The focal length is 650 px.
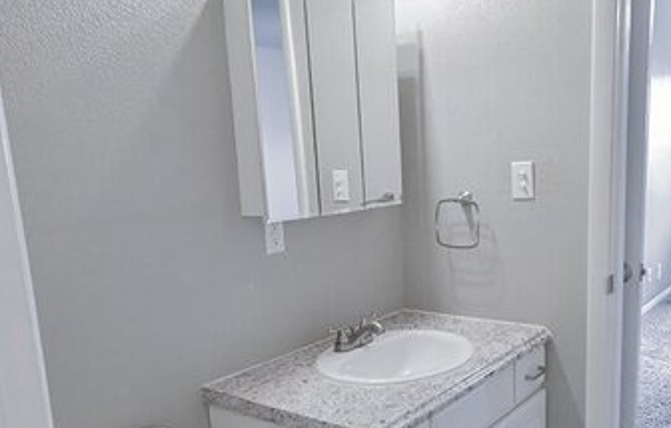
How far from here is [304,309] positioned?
2.00 meters

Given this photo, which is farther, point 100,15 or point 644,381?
point 644,381

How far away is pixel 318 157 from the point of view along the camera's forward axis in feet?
6.18

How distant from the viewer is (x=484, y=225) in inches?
84.1

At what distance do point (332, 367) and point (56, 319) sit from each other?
70 centimetres

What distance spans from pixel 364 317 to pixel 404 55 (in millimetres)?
903

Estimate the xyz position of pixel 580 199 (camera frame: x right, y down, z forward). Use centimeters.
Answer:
(76, -5, 192)

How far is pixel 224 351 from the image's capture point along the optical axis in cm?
177

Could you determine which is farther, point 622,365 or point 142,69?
point 622,365

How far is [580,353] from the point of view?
1944mm

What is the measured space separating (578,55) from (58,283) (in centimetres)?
150

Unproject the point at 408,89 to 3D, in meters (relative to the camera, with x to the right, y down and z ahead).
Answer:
(0.26, -0.42, 2.28)

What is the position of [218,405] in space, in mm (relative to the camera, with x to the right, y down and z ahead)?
(-290, 488, 1668)

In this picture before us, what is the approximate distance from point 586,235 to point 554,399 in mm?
566

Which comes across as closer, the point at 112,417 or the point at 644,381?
the point at 112,417

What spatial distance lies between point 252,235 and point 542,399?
1.06 m

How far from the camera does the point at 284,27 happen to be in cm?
179

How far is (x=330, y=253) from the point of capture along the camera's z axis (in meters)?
2.08

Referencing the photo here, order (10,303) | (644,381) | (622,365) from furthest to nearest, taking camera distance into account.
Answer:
(644,381), (622,365), (10,303)

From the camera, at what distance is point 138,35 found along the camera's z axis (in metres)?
1.61

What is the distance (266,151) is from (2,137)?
46.2 inches

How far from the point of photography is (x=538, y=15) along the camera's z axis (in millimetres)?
1969

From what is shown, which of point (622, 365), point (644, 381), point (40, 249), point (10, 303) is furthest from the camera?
point (644, 381)
